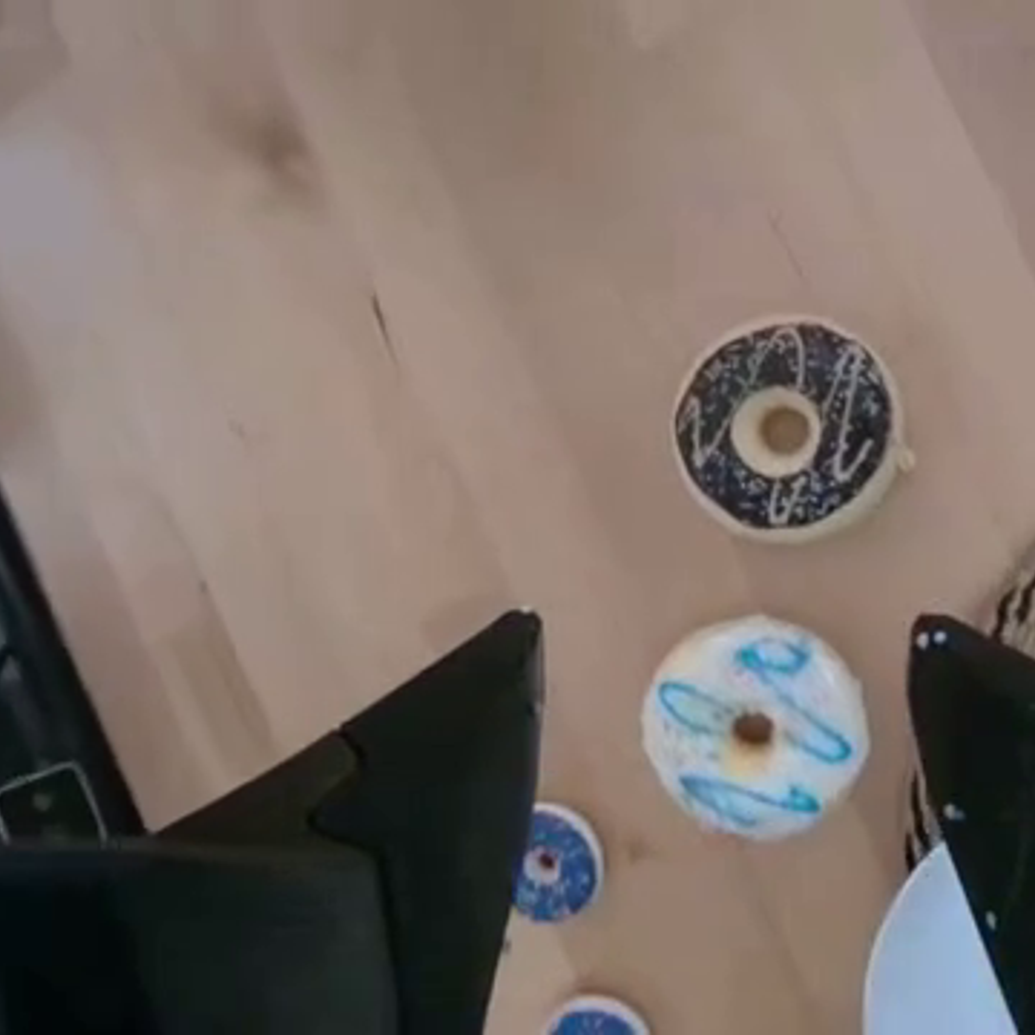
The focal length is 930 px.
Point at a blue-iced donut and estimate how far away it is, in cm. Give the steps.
Position in the image: (564, 863)
Edges: (549, 921), (575, 815)
Apparent size = sqrt((575 - 549)^2 + (921 - 815)^2) = 109 px
True size ≈ 4.5 cm
Distance from the camera = focal length * true size / apparent size = 930 * 4.5 / 109 = 38.4 cm
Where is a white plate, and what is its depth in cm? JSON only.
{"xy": [932, 993], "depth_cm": 33.3}
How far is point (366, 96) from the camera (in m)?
0.390
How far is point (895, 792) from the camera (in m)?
0.355
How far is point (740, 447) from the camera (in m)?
0.334
